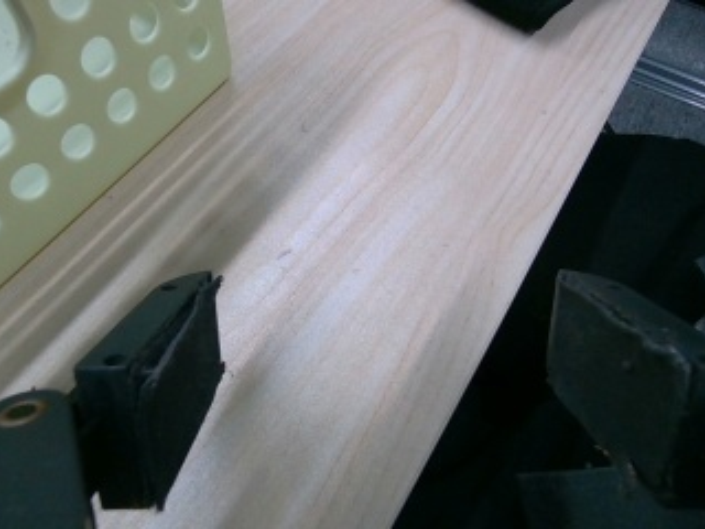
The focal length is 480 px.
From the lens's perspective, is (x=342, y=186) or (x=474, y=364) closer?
(x=474, y=364)

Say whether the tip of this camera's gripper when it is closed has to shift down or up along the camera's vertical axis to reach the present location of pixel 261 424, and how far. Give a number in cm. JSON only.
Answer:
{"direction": "down", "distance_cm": 3.0}

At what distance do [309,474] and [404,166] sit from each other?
0.090m

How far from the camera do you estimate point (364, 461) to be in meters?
0.108

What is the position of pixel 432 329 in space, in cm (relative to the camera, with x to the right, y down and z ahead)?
(2.1, 1.7, 12.3)

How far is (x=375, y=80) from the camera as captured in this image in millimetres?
162

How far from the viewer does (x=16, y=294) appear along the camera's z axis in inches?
4.85

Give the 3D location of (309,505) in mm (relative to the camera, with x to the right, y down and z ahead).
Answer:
(-9, 52, 103)

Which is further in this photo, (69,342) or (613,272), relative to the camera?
(613,272)

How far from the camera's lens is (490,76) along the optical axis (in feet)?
0.540

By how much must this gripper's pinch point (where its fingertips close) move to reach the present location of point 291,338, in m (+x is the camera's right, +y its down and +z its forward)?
(-0.023, 0.011, 0.007)

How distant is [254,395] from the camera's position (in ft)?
0.373

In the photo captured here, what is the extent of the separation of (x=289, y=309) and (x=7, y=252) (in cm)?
7.2

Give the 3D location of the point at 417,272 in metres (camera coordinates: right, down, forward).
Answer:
(0.018, 0.002, 0.130)

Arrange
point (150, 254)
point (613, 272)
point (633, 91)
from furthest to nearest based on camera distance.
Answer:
point (633, 91) > point (613, 272) > point (150, 254)

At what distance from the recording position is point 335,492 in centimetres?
10.5

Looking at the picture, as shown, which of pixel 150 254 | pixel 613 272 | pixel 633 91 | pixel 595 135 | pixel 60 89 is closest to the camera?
pixel 60 89

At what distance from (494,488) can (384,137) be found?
14.3 cm

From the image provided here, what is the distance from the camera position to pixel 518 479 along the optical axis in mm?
189

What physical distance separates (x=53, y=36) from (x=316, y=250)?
7.6 cm

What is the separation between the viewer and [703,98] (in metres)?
1.031

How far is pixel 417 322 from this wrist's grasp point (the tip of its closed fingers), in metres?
0.015

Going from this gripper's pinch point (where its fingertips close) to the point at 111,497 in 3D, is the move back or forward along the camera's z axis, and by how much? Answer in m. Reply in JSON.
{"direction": "back", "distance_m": 0.049}

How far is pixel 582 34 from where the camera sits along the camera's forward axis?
17.5 cm

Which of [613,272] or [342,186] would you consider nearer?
[342,186]

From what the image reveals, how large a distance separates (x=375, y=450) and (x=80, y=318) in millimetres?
81

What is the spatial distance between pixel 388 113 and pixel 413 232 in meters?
0.045
